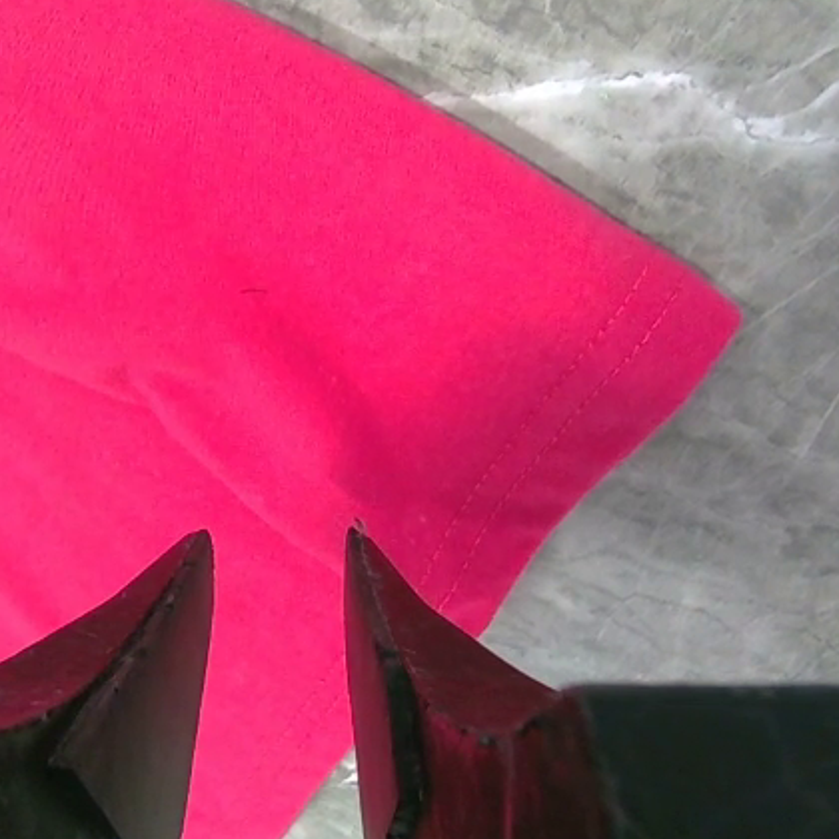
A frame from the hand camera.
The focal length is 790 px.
left or right from the gripper to the pink fabric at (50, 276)	left
gripper advance needed to reach the pink fabric	0.065 m
